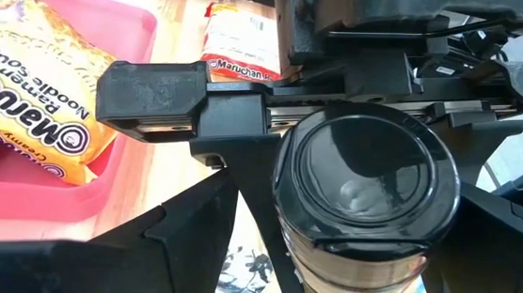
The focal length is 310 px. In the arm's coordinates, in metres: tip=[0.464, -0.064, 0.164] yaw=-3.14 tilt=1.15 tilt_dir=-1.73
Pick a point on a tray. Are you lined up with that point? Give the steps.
Tray: at (139, 24)
Where the gripper would land if it went straight down: (329, 180)
Gap right in the image ≈ -0.137 m
Gap up in the image ≈ 0.199 m
Image right, in the arm's axes = (cos(yaw), sin(yaw)) = (cos(-3.14), sin(-3.14)) = (-1.000, -0.002)
Image up, in the arm's axes = (-sin(yaw), cos(yaw)) = (0.002, -1.000)
Move = gap right × image right + gap up × image up = -0.137 × (-1.000, -0.002) + 0.199 × (0.002, -1.000) = (0.137, -0.199) m
Goal = tip + move = (0.464, -0.064) + (0.137, -0.199) = (0.601, -0.263) m
Distance to move = √(0.137² + (-0.199)²) = 0.242 m
Lined up (within 0.02 m)? 0.242 ≥ 0.02, so no
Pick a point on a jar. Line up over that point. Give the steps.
Jar: at (365, 189)
Where the gripper would land if it went straight down: (329, 180)
Gap right in the image ≈ -0.005 m (measured parallel to the ground, though from here the point appears right of the landing spot)
Gap up in the image ≈ -0.023 m
Image right, in the arm's axes = (cos(yaw), sin(yaw)) = (cos(-3.14), sin(-3.14)) = (-1.000, -0.002)
Image up, in the arm's axes = (-sin(yaw), cos(yaw)) = (0.002, -1.000)
Move = gap right × image right + gap up × image up = -0.005 × (-1.000, -0.002) + (-0.023) × (0.002, -1.000) = (0.005, 0.023) m
Goal = tip + move = (0.464, -0.064) + (0.005, 0.023) = (0.469, -0.041) m
Distance to move = √(0.005² + 0.023²) = 0.024 m
Already lined up (within 0.02 m)? 0.024 ≥ 0.02, so no
